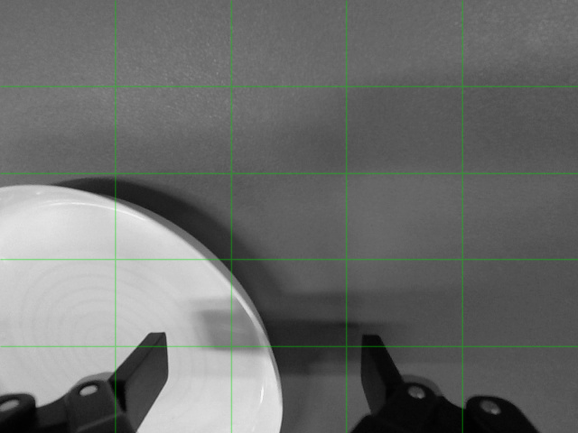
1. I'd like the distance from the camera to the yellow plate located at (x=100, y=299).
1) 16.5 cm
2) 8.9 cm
1
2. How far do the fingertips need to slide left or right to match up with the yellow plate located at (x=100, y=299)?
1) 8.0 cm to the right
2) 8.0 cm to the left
2
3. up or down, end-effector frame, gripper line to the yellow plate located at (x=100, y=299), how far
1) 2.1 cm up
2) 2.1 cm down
1
